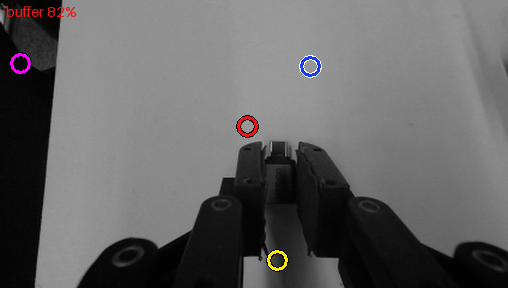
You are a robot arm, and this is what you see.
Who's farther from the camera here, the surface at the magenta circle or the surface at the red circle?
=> Probably the surface at the magenta circle.
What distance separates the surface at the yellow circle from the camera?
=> I'd say 10.7cm.
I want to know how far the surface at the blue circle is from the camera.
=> Its depth is about 12.4cm.
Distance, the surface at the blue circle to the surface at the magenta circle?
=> Roughly 20.4cm.
